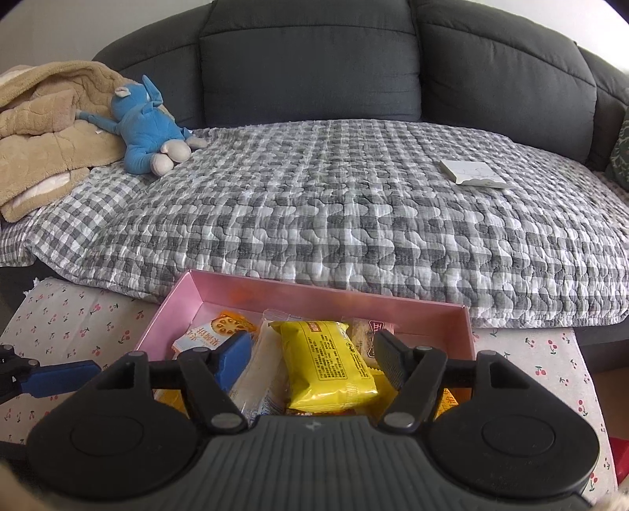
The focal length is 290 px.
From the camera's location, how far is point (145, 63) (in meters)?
0.615

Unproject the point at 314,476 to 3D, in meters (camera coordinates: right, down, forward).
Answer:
(0.000, 0.036, 0.041)

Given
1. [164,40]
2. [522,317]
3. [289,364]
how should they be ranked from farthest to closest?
[164,40], [522,317], [289,364]

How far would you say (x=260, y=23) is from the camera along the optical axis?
550 millimetres

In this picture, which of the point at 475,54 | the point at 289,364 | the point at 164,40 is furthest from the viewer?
the point at 164,40

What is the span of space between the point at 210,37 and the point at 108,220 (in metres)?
0.568

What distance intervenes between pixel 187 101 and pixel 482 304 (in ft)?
2.646

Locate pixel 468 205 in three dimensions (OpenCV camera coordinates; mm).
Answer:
(169, -67, 279)

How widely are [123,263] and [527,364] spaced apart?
454 millimetres

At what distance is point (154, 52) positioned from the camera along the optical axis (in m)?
0.607

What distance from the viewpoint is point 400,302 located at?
22.6 cm

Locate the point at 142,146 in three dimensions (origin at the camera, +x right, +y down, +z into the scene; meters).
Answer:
(-0.358, -0.257, 0.507)

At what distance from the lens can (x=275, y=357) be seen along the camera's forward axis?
208mm

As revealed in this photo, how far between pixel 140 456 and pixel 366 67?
0.749 metres

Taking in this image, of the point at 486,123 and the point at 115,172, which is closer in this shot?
the point at 115,172

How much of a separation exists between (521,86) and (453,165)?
0.470 metres

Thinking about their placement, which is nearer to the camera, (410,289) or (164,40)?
(410,289)

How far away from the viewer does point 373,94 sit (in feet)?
1.931

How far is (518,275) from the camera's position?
9.32 inches

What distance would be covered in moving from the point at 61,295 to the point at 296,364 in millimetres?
385

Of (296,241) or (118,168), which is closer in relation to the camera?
(296,241)

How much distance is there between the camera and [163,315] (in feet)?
0.743

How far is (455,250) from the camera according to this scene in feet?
0.826
